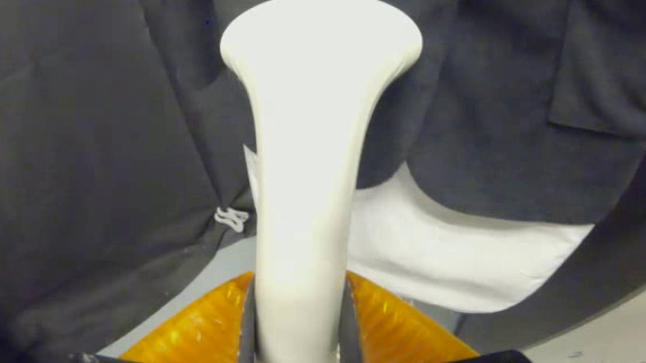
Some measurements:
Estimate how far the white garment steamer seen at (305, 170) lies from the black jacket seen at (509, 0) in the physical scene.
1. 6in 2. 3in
1. 6in
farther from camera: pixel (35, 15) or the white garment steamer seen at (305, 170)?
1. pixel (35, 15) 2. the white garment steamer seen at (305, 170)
1. pixel (35, 15)
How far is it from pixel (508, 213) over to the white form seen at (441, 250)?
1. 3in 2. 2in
1. 3in
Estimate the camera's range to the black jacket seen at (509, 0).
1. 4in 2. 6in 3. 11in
2. 6in
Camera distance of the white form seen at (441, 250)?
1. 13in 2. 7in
1. 13in
